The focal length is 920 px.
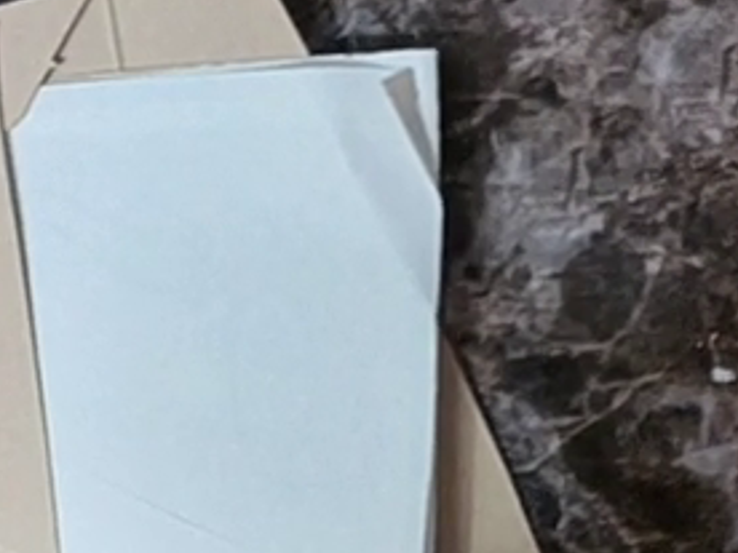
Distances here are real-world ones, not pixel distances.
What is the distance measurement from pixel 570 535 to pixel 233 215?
0.048 metres

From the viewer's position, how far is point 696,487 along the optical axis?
81 millimetres

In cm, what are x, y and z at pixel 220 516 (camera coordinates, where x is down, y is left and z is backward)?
(2.7, 1.7, -10.1)

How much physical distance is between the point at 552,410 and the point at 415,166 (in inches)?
1.06

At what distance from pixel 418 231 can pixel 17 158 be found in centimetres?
5.4

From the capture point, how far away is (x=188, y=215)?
3.91 inches

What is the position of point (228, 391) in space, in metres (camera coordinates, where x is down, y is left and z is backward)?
(0.013, 0.015, -0.099)

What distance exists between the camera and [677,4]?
7.9 cm

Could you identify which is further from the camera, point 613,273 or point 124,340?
point 124,340

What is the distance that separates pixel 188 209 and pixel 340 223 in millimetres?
19

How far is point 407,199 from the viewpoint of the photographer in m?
0.089

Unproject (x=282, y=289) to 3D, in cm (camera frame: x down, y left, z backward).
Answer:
(0.1, 0.9, -9.5)

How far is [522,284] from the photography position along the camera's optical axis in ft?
0.286

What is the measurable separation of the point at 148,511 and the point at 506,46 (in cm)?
6.7

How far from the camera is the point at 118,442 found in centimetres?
10.7

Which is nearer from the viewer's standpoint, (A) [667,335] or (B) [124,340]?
(A) [667,335]

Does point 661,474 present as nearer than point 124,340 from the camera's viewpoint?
Yes

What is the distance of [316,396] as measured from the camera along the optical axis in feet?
0.311

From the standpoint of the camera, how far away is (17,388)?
113mm

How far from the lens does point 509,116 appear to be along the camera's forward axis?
8.6cm
